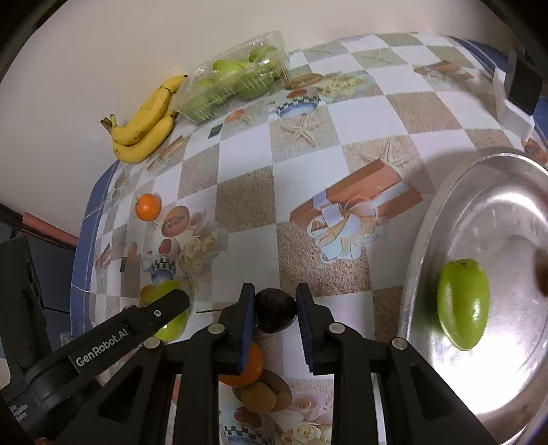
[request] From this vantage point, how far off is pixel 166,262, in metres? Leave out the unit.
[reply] 0.219
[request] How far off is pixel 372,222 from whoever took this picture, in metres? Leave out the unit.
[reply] 0.140
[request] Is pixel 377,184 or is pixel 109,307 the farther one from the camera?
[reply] pixel 109,307
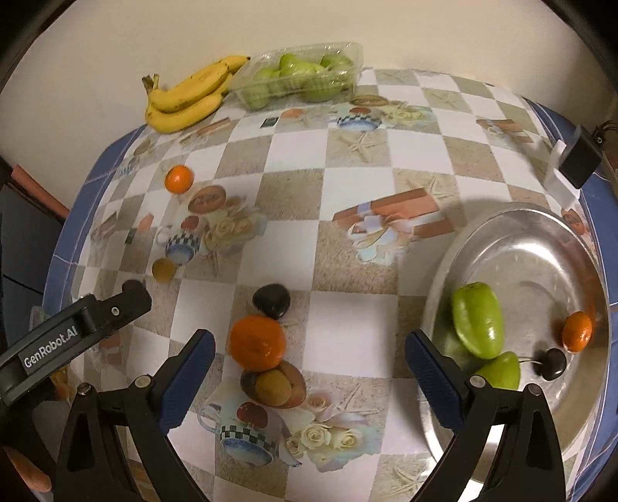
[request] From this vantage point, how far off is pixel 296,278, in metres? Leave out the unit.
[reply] 0.190
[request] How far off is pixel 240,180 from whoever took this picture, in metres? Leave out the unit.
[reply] 0.242
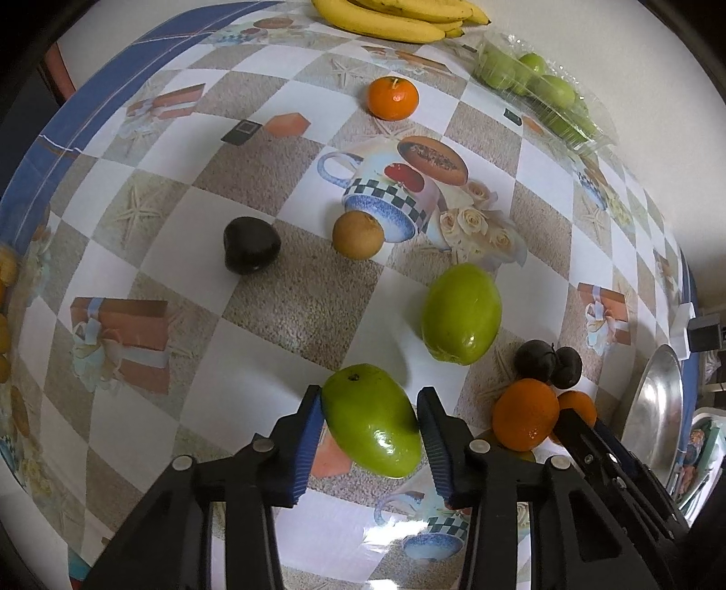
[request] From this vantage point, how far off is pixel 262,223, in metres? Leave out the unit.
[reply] 0.121
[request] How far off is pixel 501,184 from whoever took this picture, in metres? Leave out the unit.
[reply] 0.174
